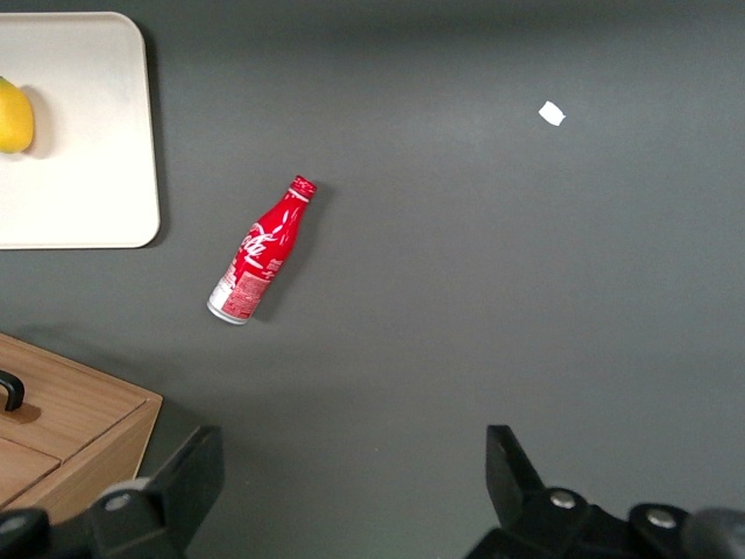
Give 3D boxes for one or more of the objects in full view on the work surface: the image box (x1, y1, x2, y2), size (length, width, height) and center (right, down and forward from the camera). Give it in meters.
red bottle: [207, 176, 317, 325], [0.184, 0.050, 0.054], [-0.122, -0.035, 0.529] m

